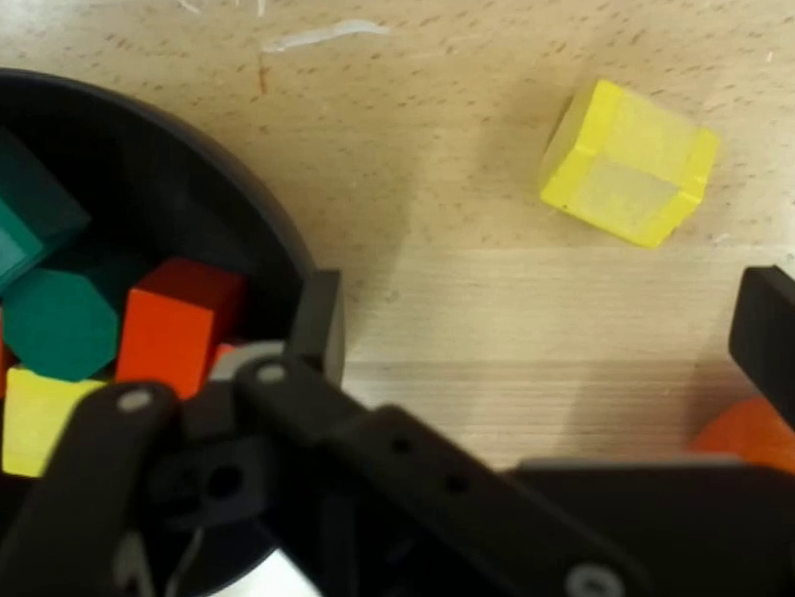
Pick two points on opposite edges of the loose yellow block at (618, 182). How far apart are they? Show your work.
Real span ≈ 3.9 cm
Edges: (596, 228), (657, 106)
Span in pixels = √((657 − 596)² + (228 − 106)²) = 136 px
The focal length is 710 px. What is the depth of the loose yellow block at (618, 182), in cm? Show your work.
Depth = focal length × real span ÷ span in pixels = 710 × 3.9 ÷ 136 = 20.4 cm
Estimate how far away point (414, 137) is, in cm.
24.3
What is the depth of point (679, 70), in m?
0.23
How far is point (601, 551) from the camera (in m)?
0.07
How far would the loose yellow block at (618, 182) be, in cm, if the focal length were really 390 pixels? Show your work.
Depth = focal length × real span ÷ span in pixels = 390 × 3.9 ÷ 136 = 11.2 cm
